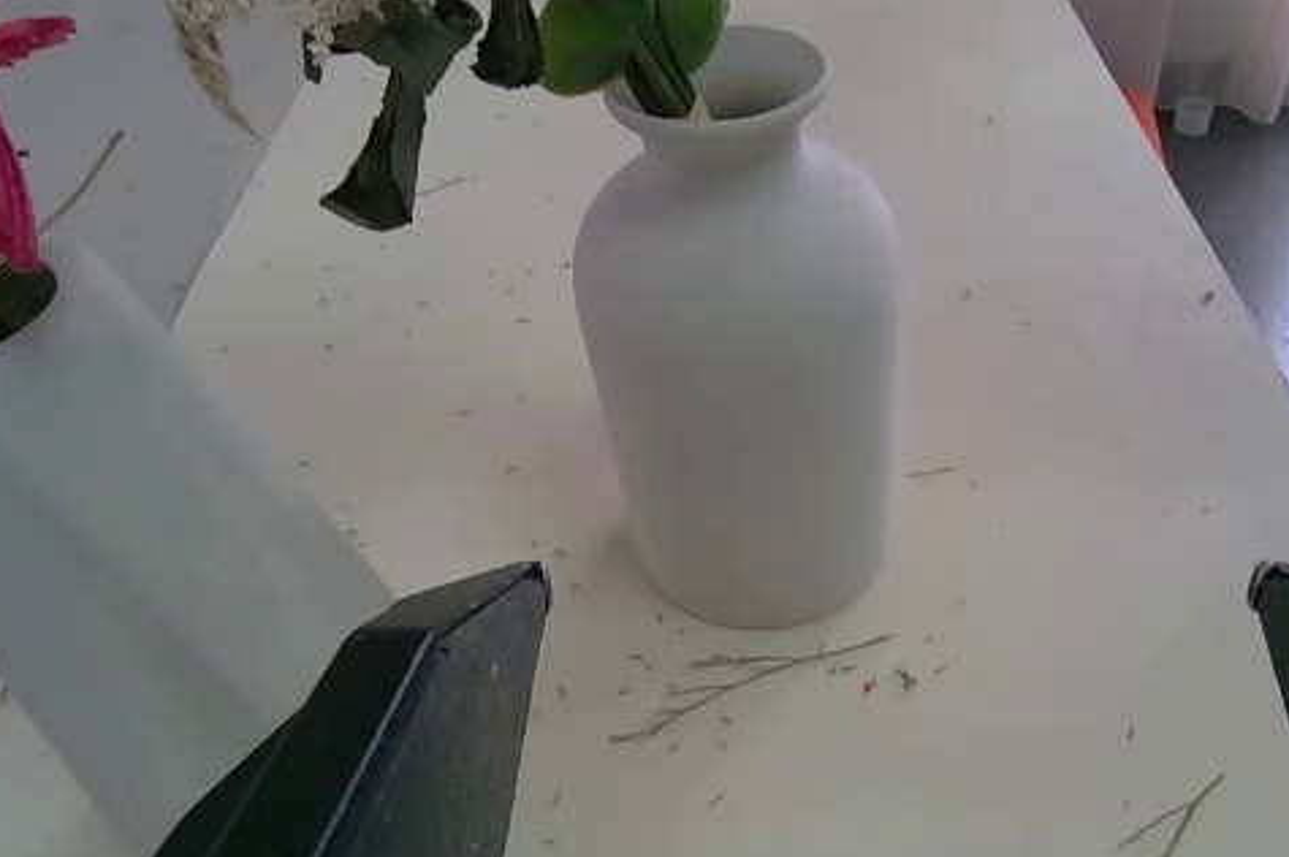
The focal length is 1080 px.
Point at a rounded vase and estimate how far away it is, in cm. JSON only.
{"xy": [739, 356], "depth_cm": 22.8}
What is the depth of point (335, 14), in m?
0.17
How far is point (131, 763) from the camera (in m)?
0.20
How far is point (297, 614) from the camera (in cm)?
20.9
